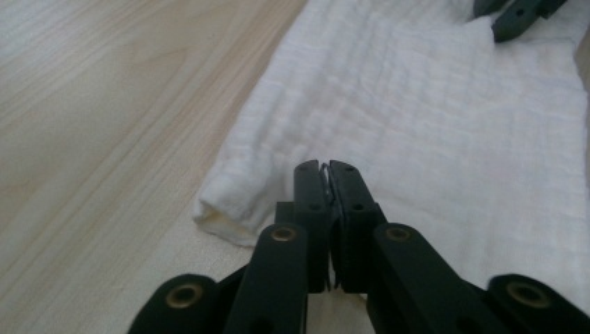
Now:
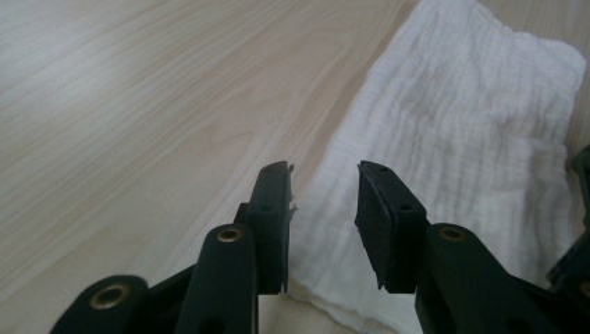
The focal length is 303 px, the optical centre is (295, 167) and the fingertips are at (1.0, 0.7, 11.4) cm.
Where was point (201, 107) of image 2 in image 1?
[121, 22]
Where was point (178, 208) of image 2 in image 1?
[97, 132]
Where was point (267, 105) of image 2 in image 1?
[208, 16]
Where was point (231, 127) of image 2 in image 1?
[160, 44]
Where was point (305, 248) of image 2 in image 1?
[249, 182]
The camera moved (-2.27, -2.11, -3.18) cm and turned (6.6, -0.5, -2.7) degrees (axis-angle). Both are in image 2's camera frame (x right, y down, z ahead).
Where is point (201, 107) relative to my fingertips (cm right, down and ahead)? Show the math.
Same point in image 1: (121, 22)
Lens distortion: small
Corrected for the turn = (121, 22) rotated by (-6.6, 0.5, 2.7) degrees = (138, 56)
Parallax in x = 138 - 201 = -63 px
Pixels from centre = 138 - 295 = -157 px
Depth = (focal length × move right - pixels from centre × move ahead) / parallax = (303 × (-2.27) - (-157) × (-3.18)) / (-63) = (-687.81 - 499.26) / (-63) = -1187.07 / (-63) = 18.8 cm
Right of the camera = (x - centre x) × depth / focal length = (201 - 295) × 18.8 / 303 = -5.8 cm
Down from the camera = (y - centre y) × depth / focal length = (107 - 167) × 18.8 / 303 = -3.7 cm
Offset = (right, down, depth) - fingertips = (-5.8, -3.7, 18.8) - (1.0, 0.7, 11.4) = (-6.8, -4.4, 7.4) cm
Between the fingers? no
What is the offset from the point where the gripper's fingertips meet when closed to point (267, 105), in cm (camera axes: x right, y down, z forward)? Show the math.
Same point in image 1: (208, 16)
Lens distortion: small
Corrected for the turn = (208, 16) rotated by (-6.6, 0.5, 2.7) degrees = (221, 54)
Parallax in y = 54 - 105 = -51 px
Pixels from centre = 54 - 167 = -113 px
Depth = (focal length × move down - pixels from centre × move ahead) / parallax = (303 × (-2.11) - (-113) × (-3.18)) / (-51) = (-639.33 - 359.34) / (-51) = -998.67 / (-51) = 19.6 cm
Right of the camera = (x - centre x) × depth / focal length = (267 - 295) × 19.6 / 303 = -1.8 cm
Down from the camera = (y - centre y) × depth / focal length = (105 - 167) × 19.6 / 303 = -4.0 cm
Offset = (right, down, depth) - fingertips = (-1.8, -4.0, 19.6) - (1.0, 0.7, 11.4) = (-2.8, -4.7, 8.2) cm
Between the fingers? no
